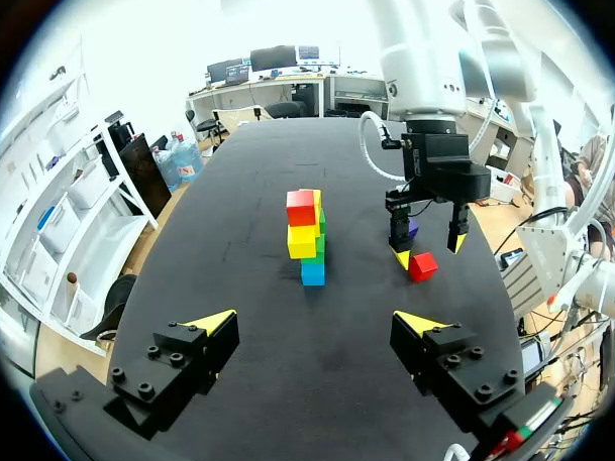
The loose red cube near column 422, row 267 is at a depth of 0.263 meters.
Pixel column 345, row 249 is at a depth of 0.329 meters.
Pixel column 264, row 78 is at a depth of 2.065 meters.
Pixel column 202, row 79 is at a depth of 2.089 meters.
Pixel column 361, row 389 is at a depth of 0.190 meters.
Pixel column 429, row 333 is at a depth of 0.066 meters.
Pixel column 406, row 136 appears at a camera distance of 0.205 meters.
